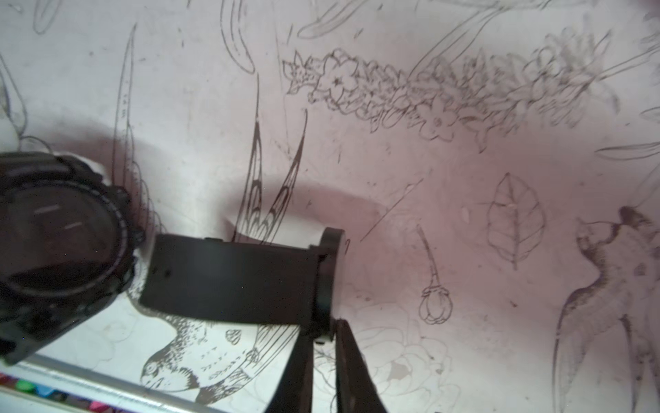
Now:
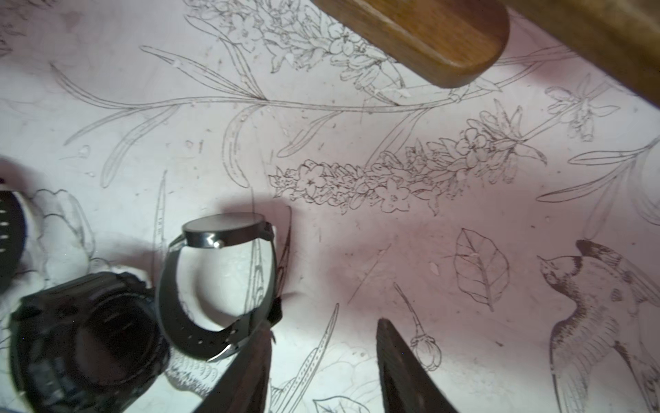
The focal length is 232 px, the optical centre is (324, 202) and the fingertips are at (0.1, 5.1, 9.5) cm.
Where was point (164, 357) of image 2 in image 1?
[126, 273]
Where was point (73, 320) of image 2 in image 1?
out of view
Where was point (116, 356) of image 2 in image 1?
[53, 260]
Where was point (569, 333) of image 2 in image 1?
[583, 301]
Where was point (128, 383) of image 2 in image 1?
[71, 297]
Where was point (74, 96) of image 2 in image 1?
out of view
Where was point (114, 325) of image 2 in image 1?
[53, 221]
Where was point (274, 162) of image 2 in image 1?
[292, 43]
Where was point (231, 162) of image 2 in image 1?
[232, 32]
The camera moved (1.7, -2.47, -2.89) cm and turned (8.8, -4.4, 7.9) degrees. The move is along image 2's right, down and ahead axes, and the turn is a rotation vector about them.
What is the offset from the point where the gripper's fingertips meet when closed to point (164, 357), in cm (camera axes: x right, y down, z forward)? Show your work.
Match in image 1: (126, 273)
Lens distortion: small, but non-square pixels can throw off triangulation
Estimated depth ≈ 12.4 cm
Right of the camera ≈ -8.5 cm
Down from the camera ≈ 7.7 cm
From the fingertips = (right, down, depth) − fingertips = (-8.5, 7.7, 12.4) − (0.1, 5.1, 9.5) = (-8.6, 2.6, 2.9) cm
Between the fingers? no
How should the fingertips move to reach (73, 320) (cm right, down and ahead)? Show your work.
Match in image 1: out of view, so can't triangulate
Estimated depth ≈ 9.9 cm
Right of the camera ≈ -10.7 cm
Down from the camera ≈ 4.7 cm
From the fingertips = (right, down, depth) − fingertips = (-10.7, 4.7, 9.9) − (0.1, 5.1, 9.5) = (-10.8, -0.4, 0.4) cm
Between the fingers? no
